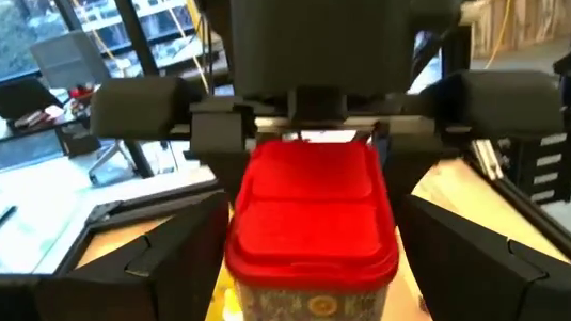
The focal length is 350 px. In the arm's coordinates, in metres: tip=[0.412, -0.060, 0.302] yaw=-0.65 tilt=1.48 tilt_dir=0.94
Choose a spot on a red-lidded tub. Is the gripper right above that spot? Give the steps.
Red-lidded tub: pixel (310, 220)
Going straight down, the gripper lands at: (312, 208)
Offset right in the picture ~ -0.001 m
Offset up in the picture ~ -0.013 m
Picture right, in the arm's axes = (cos(yaw), sin(yaw)) = (cos(-0.65), sin(-0.65)) = (0.796, -0.605)
Picture up, in the arm's axes = (-sin(yaw), cos(yaw)) = (0.605, 0.796)
Move = offset right * picture right + offset up * picture up = -0.001 * (0.796, -0.605) + (-0.013) * (0.605, 0.796) = (-0.009, -0.010) m
New position = tip + move = (0.412, -0.060) + (-0.009, -0.010) = (0.403, -0.070) m
Length of the move = sqrt((-0.009)**2 + (-0.010)**2) = 0.013 m
Lined up (within 0.02 m)? 0.013 < 0.02, so yes
